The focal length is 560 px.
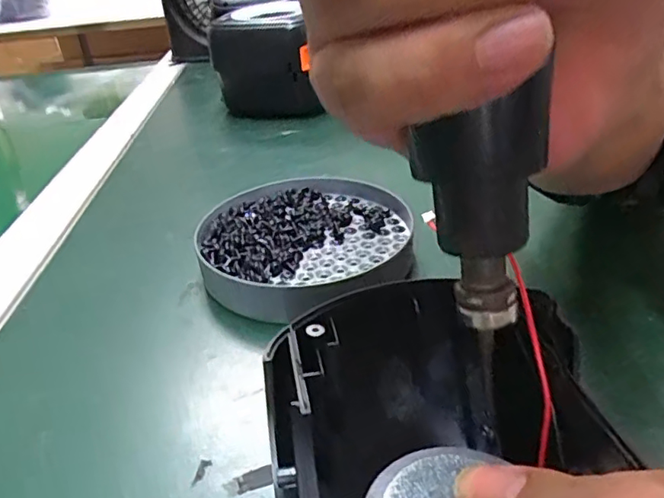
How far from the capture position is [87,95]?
1.348 m

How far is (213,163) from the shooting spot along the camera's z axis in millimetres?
437

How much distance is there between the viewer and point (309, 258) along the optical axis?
0.287 m

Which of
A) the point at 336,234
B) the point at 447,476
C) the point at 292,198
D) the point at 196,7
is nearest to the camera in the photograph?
the point at 447,476

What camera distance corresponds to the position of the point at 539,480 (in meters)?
0.116

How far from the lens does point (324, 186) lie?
346mm

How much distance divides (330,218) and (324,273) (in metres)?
0.051

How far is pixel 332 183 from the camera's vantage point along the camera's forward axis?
34.5 cm

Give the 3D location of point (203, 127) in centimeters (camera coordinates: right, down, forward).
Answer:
(-11.8, -11.1, 51.1)

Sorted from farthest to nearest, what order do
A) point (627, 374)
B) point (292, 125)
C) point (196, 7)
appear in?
point (196, 7) → point (292, 125) → point (627, 374)

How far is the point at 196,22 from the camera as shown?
0.748m

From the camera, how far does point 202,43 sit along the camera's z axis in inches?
30.16

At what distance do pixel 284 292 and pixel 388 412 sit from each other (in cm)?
8.9

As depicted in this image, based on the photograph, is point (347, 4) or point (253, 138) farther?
point (253, 138)

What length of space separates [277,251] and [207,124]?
27.6 centimetres

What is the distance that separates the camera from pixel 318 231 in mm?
305

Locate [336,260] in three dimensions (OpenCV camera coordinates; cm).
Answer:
(0.2, 0.6, 28.6)

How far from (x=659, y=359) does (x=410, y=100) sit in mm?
180

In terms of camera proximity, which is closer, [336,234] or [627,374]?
[627,374]

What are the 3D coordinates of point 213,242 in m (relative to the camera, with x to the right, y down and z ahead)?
(-0.063, -0.003, 0.294)

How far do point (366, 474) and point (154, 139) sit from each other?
377 millimetres

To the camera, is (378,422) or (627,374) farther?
(627,374)
